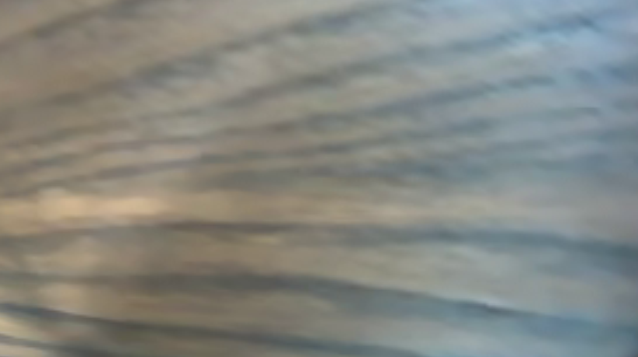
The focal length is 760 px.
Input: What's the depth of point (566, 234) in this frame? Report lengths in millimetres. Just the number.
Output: 90
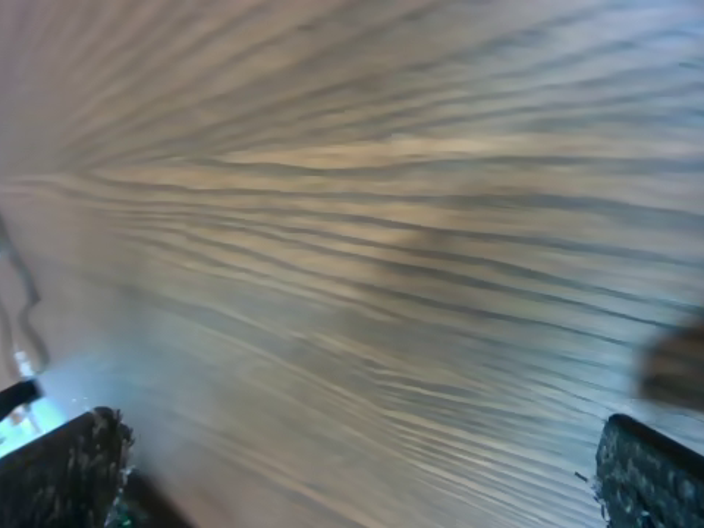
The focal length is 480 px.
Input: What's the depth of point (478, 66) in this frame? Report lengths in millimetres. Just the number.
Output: 95
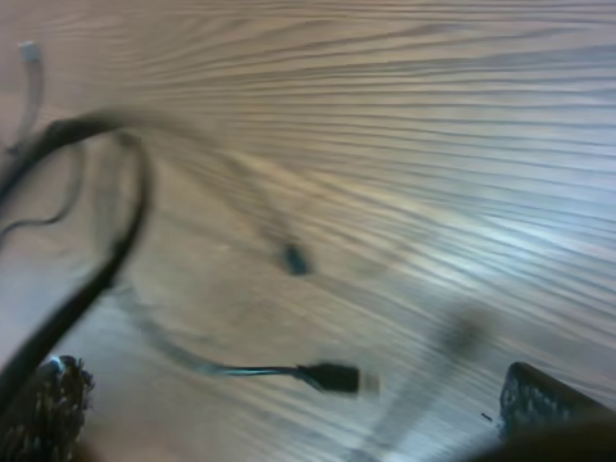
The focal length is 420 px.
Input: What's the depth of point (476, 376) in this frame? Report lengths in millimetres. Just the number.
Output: 259
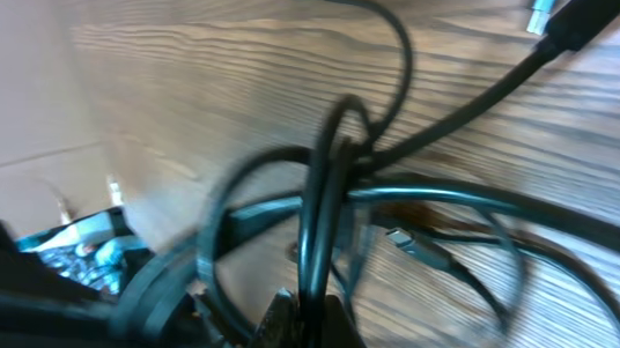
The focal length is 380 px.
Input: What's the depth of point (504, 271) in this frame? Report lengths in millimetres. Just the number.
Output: 178
